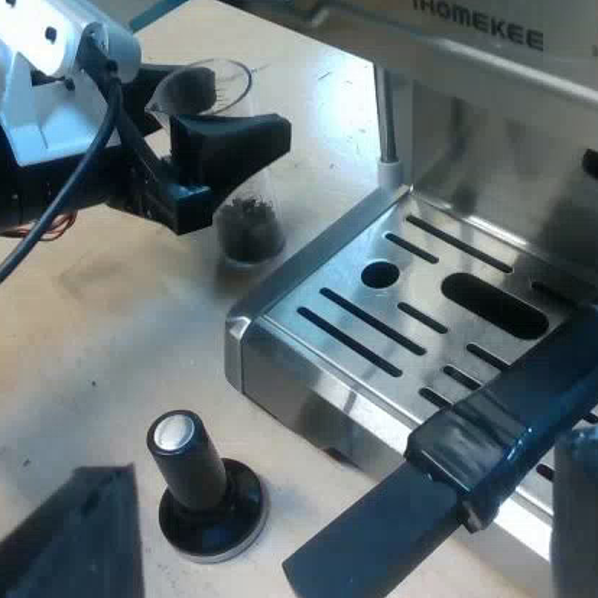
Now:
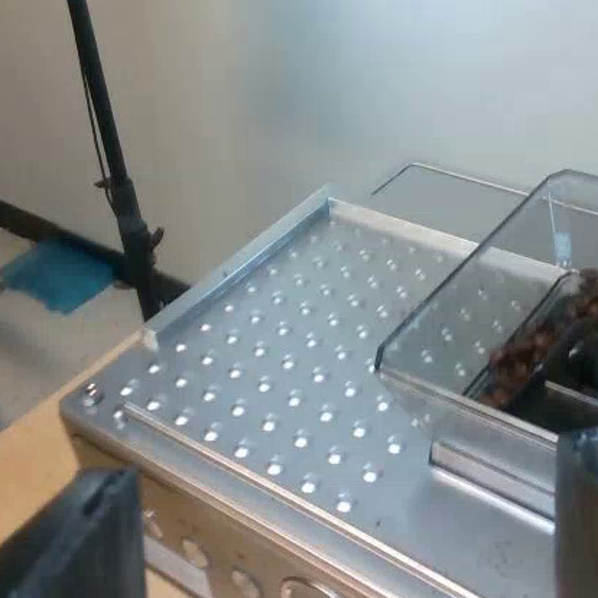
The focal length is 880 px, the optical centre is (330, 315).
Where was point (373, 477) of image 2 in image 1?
out of view
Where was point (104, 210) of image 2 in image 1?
out of view
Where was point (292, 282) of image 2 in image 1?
out of view
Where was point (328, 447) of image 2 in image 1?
out of view
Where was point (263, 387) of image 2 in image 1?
out of view
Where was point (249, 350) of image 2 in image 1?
out of view
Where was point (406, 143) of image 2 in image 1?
out of view
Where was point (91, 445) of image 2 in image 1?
out of view
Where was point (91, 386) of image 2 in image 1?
out of view
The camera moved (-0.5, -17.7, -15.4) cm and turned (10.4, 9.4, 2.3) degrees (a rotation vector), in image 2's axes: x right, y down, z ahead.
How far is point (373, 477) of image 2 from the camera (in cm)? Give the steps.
Match in image 1: out of view, so can't triangulate
Depth by eye ≈ 35.6 cm
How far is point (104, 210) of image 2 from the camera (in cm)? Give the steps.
Match in image 1: out of view, so can't triangulate
Depth by eye ≈ 207.2 cm
